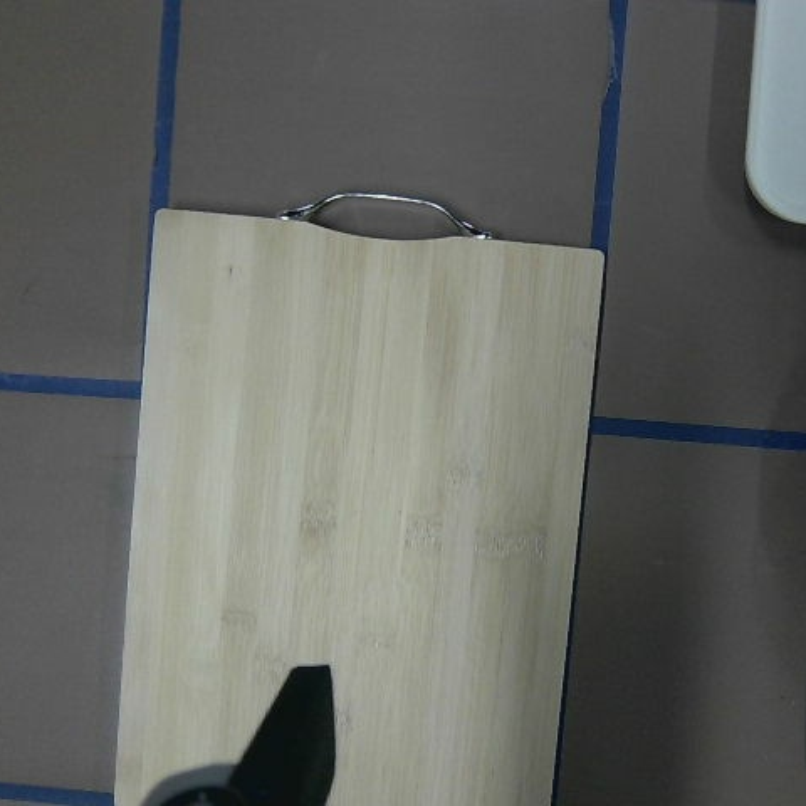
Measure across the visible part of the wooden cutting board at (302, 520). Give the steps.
Actual span ≈ 23.9 cm
Endpoints: (135, 506), (575, 544)
Apparent span = √((575 − 135)² + (544 − 506)²) = 442 px
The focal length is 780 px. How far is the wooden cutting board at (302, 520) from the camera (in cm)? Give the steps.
Distance from the camera = focal length × actual span ÷ apparent span = 780 × 23.9 ÷ 442 = 42.2 cm
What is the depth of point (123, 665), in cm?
42.5
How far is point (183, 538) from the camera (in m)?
0.420
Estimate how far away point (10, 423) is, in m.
0.427
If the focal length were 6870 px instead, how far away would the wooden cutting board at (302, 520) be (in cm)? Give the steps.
Distance from the camera = focal length × actual span ÷ apparent span = 6870 × 23.9 ÷ 442 = 371.5 cm
